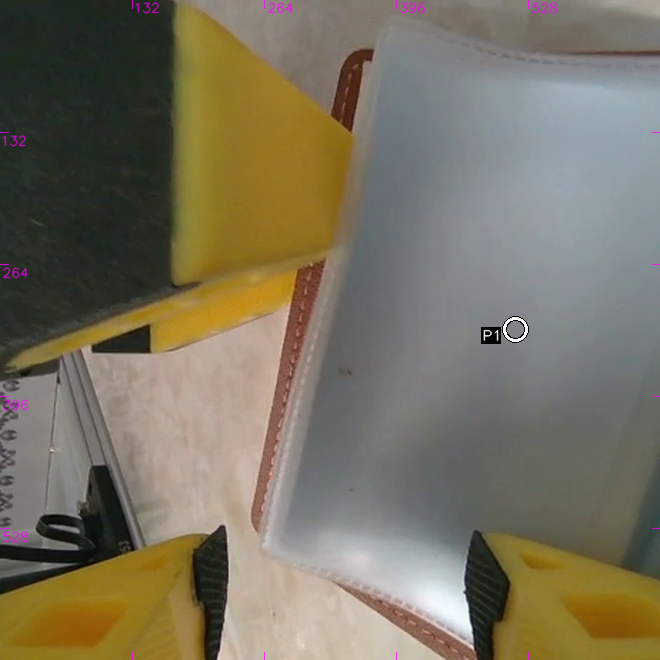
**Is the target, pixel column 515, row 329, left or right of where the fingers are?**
It's right for pixel column 515, row 329.

